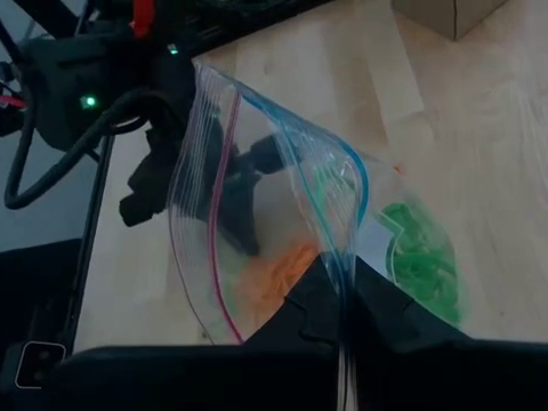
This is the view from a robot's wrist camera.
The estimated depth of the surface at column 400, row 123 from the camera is 36.9 centimetres.
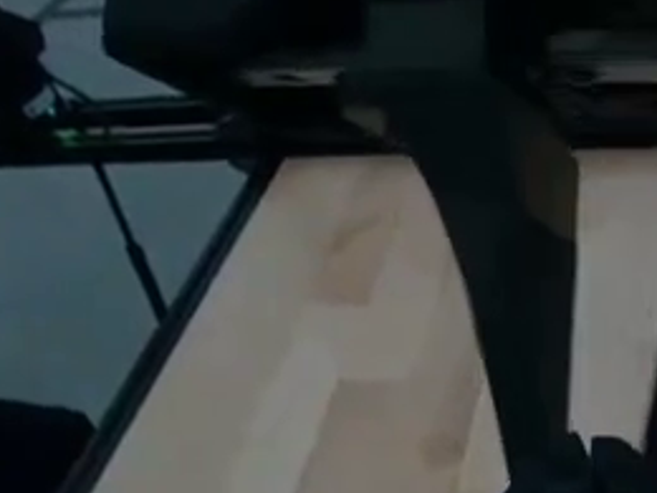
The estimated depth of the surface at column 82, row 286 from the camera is 191.4 centimetres.
